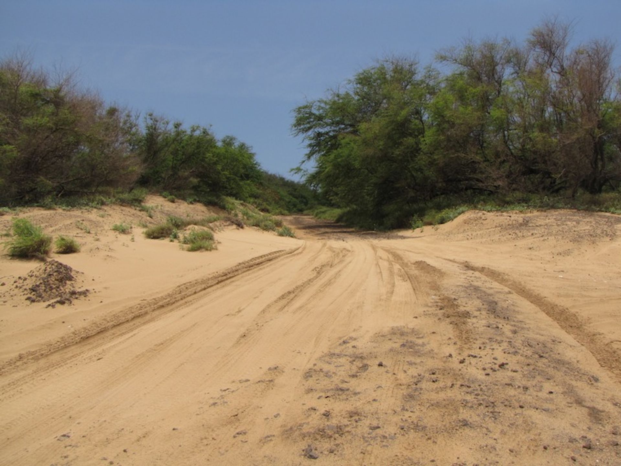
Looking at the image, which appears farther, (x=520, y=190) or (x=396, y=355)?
(x=520, y=190)

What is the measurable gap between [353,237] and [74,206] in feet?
32.1

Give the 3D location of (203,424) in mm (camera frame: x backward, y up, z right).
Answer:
(-3842, -1506, -837)

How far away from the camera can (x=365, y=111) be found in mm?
32750

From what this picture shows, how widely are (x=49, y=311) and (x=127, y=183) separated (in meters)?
13.9

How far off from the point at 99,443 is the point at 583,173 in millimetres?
20028

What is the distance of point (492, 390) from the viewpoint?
4262 mm

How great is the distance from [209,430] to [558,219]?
45.9 ft

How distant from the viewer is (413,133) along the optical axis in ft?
78.5

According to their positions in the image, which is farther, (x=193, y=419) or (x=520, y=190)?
(x=520, y=190)

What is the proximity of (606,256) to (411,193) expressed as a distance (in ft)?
48.6

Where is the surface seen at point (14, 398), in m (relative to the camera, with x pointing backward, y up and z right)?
(-4.36, -1.48, -2.63)

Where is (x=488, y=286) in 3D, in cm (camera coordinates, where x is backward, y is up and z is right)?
(-833, -91, 303)

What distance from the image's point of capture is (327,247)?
45.0 ft

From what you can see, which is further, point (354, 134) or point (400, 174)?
point (354, 134)

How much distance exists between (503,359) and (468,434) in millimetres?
1587

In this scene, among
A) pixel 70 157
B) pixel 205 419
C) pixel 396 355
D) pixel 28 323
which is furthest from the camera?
pixel 70 157

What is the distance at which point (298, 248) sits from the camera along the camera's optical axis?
42.2 ft

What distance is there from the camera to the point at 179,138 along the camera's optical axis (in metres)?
25.1

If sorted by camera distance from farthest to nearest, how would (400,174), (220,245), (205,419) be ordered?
(400,174) > (220,245) > (205,419)

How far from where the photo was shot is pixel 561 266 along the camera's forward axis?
10.1 m

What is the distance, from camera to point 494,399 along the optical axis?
4.11m

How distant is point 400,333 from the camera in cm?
574
